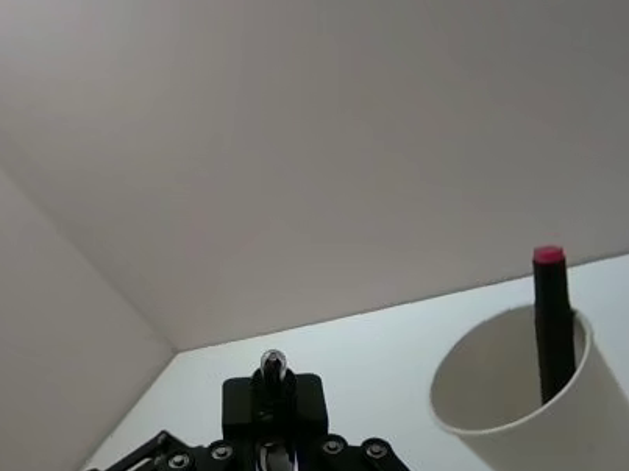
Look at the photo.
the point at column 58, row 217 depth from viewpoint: 952 mm
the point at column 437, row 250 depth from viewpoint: 626 mm
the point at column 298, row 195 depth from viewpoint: 666 mm
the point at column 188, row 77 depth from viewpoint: 618 mm
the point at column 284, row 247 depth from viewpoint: 733 mm
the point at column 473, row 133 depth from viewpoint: 518 mm
